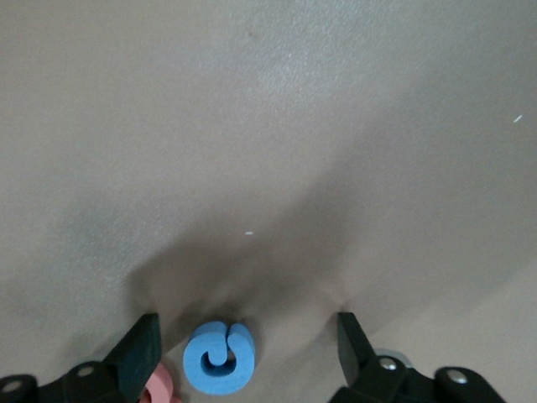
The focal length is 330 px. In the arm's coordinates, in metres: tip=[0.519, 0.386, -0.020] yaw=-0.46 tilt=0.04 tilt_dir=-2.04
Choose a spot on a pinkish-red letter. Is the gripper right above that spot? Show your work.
Pinkish-red letter: at (158, 389)
Where the gripper would land: (249, 321)
Error right in the image ≈ -0.041 m
Error up in the image ≈ -0.019 m
Image right, in the arm's axes = (cos(yaw), sin(yaw)) = (cos(-0.46), sin(-0.46)) = (0.896, -0.444)
Image up, in the arm's axes = (-sin(yaw), cos(yaw)) = (0.444, 0.896)
Move = error right × image right + error up × image up = -0.041 × (0.896, -0.444) + (-0.019) × (0.444, 0.896) = (-0.045, 0.001) m
New position = tip + move = (0.519, 0.386) + (-0.045, 0.001) = (0.474, 0.387) m
Distance to move = √((-0.045)² + 0.001²) = 0.045 m
Lined up (within 0.02 m)? 0.045 ≥ 0.02, so no
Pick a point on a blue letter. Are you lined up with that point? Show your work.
Blue letter: at (219, 357)
Where the gripper would land: (249, 321)
Error right in the image ≈ -0.013 m
Error up in the image ≈ -0.004 m
Image right, in the arm's axes = (cos(yaw), sin(yaw)) = (cos(-0.46), sin(-0.46)) = (0.896, -0.444)
Image up, in the arm's axes = (-sin(yaw), cos(yaw)) = (0.444, 0.896)
Move = error right × image right + error up × image up = -0.013 × (0.896, -0.444) + (-0.004) × (0.444, 0.896) = (-0.013, 0.002) m
New position = tip + move = (0.519, 0.386) + (-0.013, 0.002) = (0.506, 0.388) m
Distance to move = √((-0.013)² + 0.002²) = 0.013 m
Lined up (within 0.02 m)? 0.013 < 0.02, so yes
